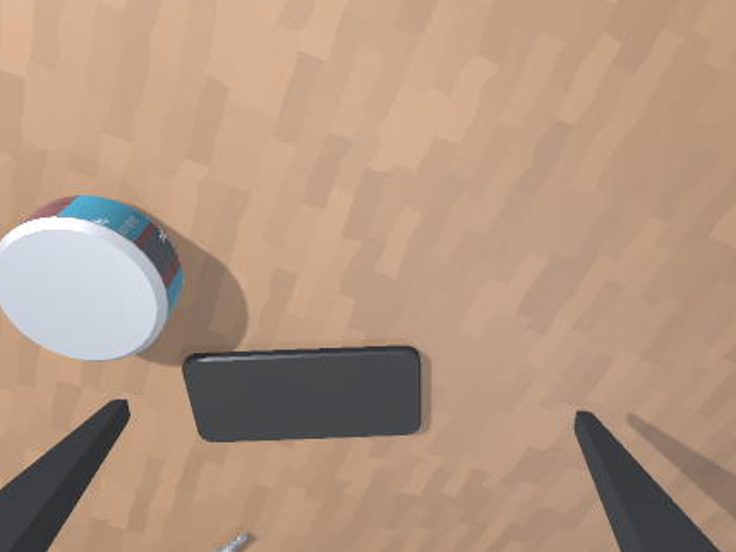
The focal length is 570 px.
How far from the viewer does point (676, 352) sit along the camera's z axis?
0.349m

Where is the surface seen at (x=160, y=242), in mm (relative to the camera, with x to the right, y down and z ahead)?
(-106, -17, 298)

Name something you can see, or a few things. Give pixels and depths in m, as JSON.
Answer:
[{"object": "phone", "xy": [304, 393], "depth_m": 0.355}, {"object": "bolt", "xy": [225, 551], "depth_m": 0.433}, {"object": "can", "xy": [88, 278], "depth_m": 0.283}]

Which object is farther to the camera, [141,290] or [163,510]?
[163,510]

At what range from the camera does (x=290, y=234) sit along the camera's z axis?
30.9 centimetres

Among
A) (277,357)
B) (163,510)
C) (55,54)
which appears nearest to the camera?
(55,54)

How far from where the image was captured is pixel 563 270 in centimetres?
32.0

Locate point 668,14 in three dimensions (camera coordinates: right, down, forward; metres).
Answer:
(0.135, -0.118, 0.253)

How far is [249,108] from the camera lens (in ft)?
0.905

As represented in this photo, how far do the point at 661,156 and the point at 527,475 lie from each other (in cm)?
23.6

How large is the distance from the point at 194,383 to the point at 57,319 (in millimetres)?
87

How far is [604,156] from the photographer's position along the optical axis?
0.286 metres

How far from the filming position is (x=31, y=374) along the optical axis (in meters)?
0.359

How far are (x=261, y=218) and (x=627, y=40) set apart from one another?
0.646 ft

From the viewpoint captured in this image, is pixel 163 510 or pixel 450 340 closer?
pixel 450 340

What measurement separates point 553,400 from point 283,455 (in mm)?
183

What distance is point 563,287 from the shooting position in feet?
1.067

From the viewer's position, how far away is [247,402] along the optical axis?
1.177 feet
